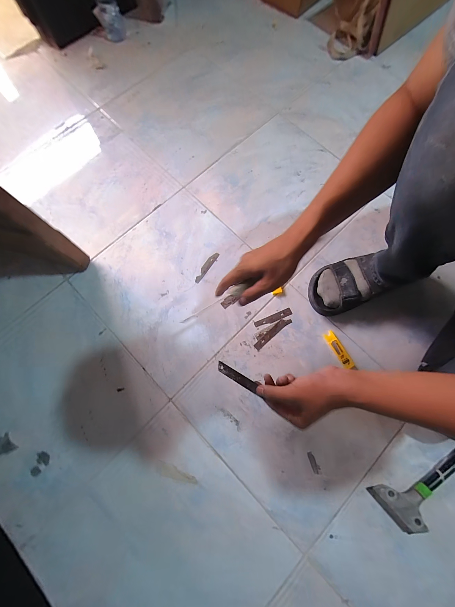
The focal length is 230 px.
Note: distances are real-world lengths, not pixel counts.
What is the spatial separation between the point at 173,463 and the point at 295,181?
2.508 feet

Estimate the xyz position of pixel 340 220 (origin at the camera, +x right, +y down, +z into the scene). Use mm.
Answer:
(176, -129, 356)

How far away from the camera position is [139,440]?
19.22 inches

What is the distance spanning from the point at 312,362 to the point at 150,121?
81.2 centimetres

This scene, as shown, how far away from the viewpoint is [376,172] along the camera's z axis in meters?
0.326

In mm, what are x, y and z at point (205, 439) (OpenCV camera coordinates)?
(-47, 291, 488)

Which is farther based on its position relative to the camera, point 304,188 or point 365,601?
point 304,188

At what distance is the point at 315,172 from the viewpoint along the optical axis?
2.136ft

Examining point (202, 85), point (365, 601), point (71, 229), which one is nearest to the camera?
point (365, 601)

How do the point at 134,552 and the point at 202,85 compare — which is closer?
the point at 134,552

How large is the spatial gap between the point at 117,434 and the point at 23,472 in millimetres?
191

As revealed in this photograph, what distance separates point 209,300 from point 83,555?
1.814 ft

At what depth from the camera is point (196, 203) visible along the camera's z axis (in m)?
0.626

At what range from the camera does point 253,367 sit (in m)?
0.523

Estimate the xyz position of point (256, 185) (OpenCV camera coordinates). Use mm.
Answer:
(81, -332, 639)

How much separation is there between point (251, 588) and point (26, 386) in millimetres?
611

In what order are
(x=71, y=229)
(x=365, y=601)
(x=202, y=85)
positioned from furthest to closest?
(x=202, y=85), (x=71, y=229), (x=365, y=601)

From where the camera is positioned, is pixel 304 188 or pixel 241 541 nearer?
pixel 241 541

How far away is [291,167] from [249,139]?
0.149 meters

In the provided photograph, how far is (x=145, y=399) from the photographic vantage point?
50.4 centimetres

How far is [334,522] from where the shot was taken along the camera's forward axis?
453 mm

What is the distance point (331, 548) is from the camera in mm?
440

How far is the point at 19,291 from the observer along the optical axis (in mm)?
558
